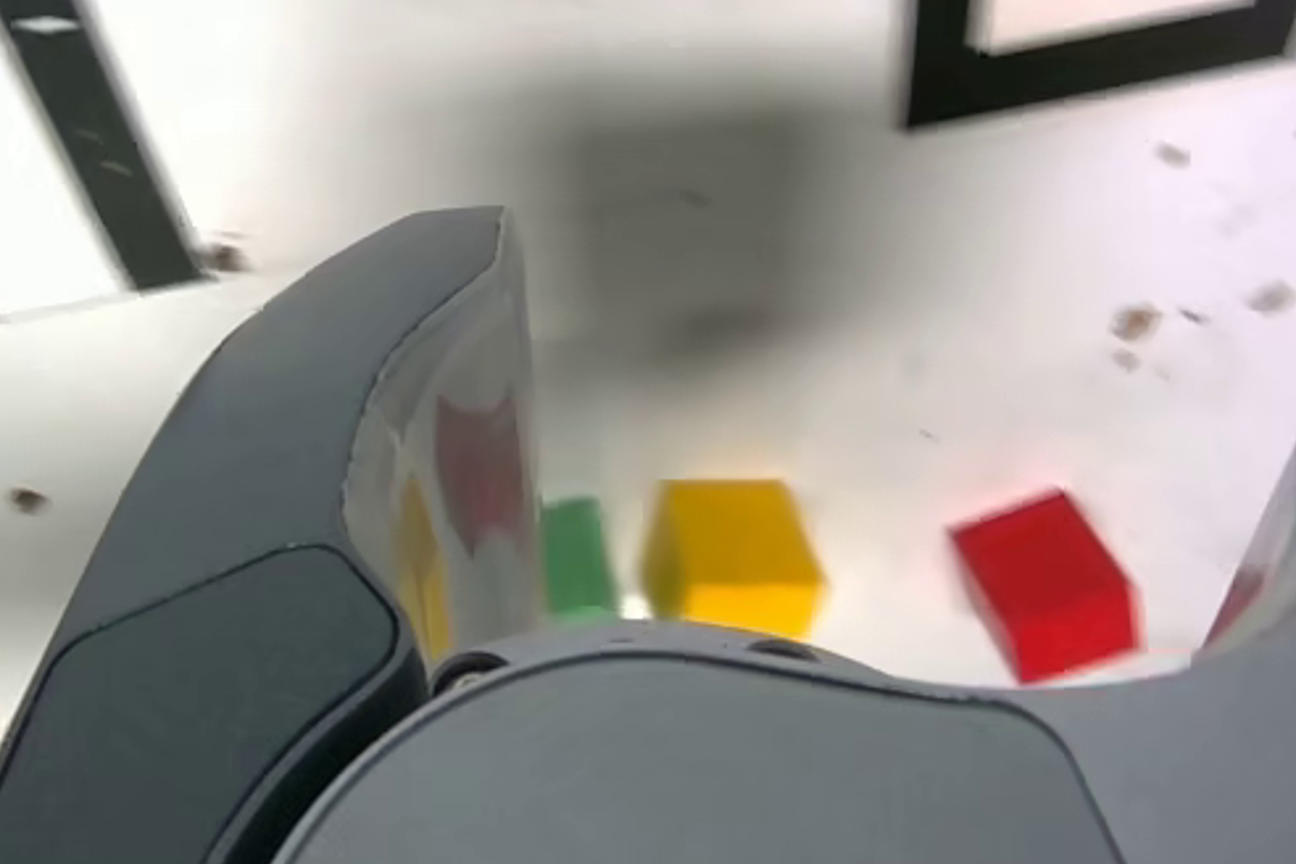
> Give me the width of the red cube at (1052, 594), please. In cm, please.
4.2 cm
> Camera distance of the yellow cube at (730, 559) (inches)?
11.4 in
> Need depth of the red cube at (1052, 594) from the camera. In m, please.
0.312 m
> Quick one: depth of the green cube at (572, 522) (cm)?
30.7 cm
